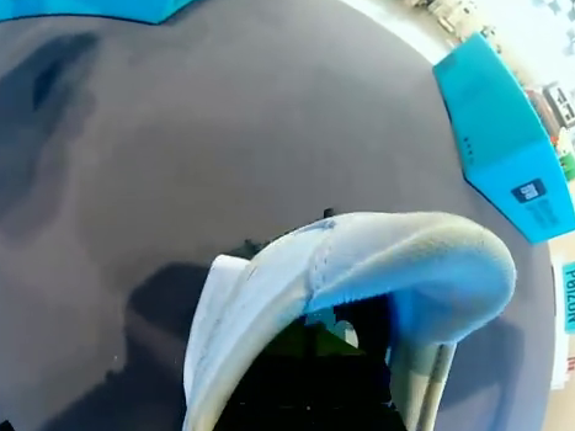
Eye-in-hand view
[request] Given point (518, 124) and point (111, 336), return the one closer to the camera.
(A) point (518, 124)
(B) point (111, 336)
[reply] B
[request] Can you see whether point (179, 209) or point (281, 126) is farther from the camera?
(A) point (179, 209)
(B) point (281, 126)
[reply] B
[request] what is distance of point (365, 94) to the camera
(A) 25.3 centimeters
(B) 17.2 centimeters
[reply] A
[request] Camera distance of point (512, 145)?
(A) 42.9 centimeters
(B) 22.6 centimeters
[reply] B
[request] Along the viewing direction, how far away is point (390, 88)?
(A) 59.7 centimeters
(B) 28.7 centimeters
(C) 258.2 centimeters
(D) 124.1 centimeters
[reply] B
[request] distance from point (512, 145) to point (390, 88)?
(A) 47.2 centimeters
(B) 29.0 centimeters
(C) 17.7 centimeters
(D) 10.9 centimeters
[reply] C
